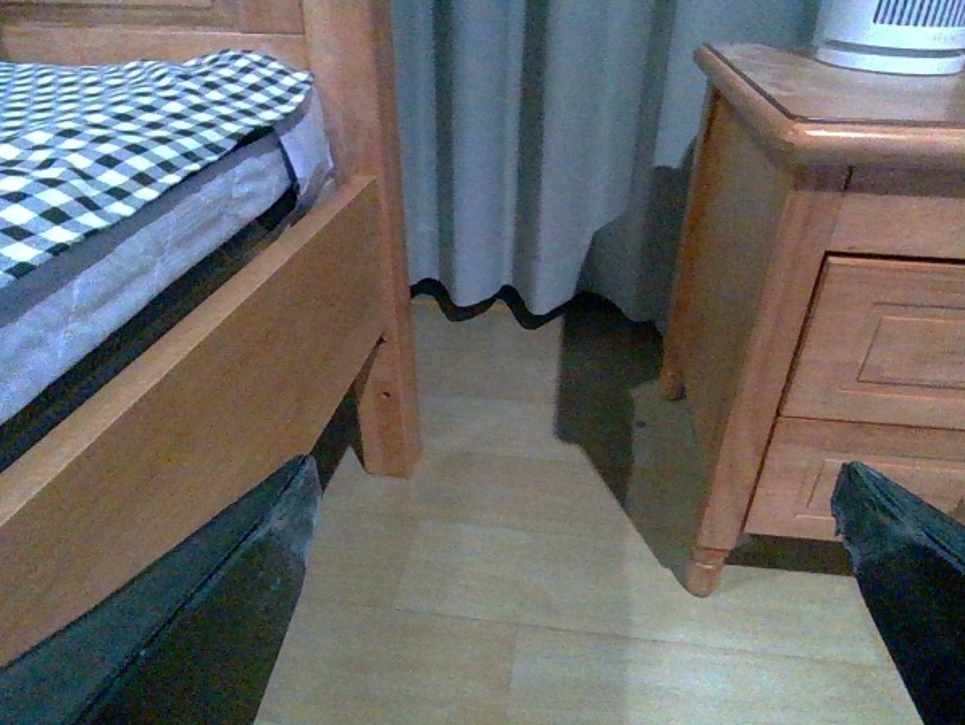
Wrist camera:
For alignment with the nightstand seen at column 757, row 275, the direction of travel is right.
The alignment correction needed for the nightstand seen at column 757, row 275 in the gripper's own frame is 17.7 cm right and 12.9 cm down.
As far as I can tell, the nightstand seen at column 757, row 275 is 49.3 cm from the camera.
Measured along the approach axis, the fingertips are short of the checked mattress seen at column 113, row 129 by 30.8 cm.
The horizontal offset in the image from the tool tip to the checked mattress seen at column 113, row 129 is 24.2 cm left.
